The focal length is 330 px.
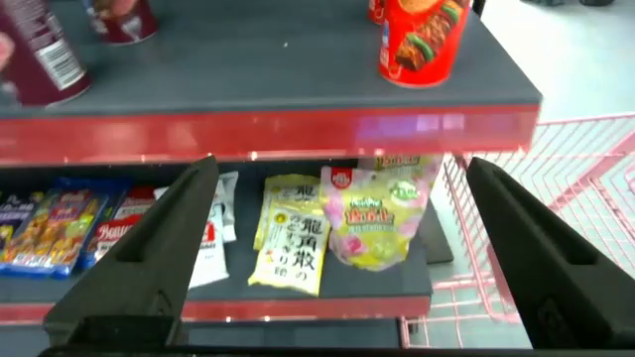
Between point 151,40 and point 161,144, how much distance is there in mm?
177

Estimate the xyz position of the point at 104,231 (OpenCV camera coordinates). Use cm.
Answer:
(-41.9, 10.5, 64.5)

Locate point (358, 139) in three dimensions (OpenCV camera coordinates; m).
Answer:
(0.037, -0.034, 0.281)

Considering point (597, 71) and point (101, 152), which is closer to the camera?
point (101, 152)

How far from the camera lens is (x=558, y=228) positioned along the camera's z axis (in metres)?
0.09

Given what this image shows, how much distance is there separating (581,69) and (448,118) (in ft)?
7.93

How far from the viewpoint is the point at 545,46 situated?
7.255ft

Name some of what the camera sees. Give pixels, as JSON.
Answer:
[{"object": "pink wire cart", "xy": [577, 191]}]

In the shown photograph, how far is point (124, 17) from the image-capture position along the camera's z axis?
0.35 metres

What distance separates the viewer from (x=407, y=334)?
887 mm

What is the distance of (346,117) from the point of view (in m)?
0.27

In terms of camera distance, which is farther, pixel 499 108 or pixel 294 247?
pixel 294 247

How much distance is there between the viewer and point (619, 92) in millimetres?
1862

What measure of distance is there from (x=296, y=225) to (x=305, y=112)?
41.1 cm

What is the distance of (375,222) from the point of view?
0.54 meters

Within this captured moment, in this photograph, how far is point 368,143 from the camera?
282 millimetres
